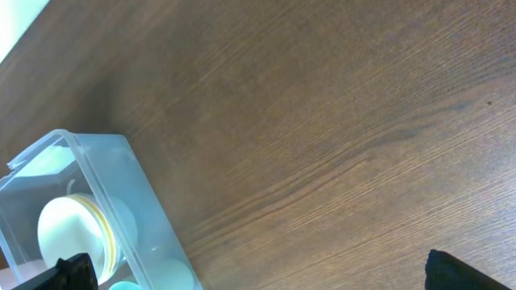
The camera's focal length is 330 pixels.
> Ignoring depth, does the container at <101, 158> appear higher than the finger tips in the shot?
Yes.
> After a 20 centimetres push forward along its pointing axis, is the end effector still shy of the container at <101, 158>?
Yes
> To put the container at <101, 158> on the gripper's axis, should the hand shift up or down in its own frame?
You'd move down.
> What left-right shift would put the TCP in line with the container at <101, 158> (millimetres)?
Estimate: 178 millimetres to the left.
